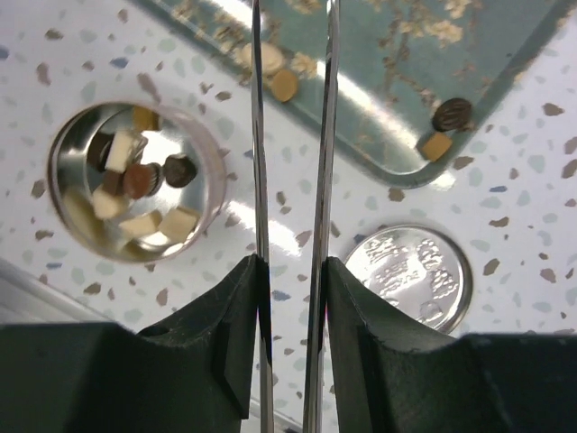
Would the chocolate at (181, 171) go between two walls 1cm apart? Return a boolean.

false

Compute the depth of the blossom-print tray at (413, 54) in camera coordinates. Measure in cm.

31.0cm

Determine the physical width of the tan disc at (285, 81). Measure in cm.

2.3cm

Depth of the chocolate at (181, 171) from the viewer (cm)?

31.7cm

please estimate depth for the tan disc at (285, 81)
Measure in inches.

11.9in

